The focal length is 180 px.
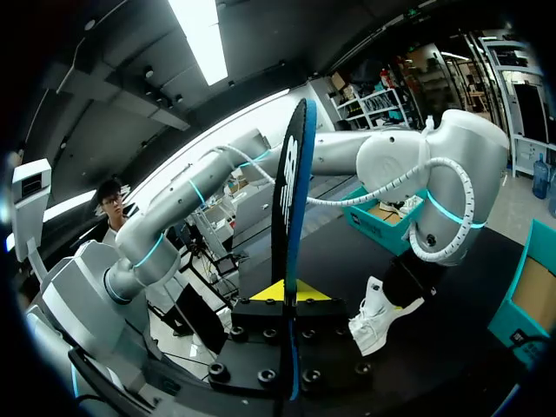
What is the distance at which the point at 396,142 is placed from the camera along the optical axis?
0.600 feet

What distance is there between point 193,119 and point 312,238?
15.812 ft

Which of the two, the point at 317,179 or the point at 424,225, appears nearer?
the point at 424,225

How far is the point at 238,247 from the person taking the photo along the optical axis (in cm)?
136.1

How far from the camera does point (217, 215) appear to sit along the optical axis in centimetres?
422.9

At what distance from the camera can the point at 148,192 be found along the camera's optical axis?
161.59 inches

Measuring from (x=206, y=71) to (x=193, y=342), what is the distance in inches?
123.89

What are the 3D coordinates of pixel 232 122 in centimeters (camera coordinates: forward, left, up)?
(417.8, 155.9, 237.7)

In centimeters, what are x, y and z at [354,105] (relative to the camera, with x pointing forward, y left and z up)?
(393.5, -163.1, 280.6)

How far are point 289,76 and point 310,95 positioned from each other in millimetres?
826

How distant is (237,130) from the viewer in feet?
13.969

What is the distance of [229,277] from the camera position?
192.1 cm

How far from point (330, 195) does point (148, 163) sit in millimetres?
5169

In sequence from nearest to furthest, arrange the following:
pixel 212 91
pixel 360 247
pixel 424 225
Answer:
pixel 424 225, pixel 360 247, pixel 212 91

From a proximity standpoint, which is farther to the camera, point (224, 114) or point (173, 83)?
point (224, 114)

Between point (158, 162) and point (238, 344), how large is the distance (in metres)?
5.578

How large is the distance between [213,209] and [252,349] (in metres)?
4.710

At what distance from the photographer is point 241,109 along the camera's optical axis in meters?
4.026

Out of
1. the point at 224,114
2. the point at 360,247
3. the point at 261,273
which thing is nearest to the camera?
the point at 360,247

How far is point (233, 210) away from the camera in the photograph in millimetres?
4178

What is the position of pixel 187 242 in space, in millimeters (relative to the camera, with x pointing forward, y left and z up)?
(2113, 1386, -385)

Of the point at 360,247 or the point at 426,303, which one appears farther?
the point at 360,247

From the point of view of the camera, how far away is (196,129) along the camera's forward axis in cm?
400.4
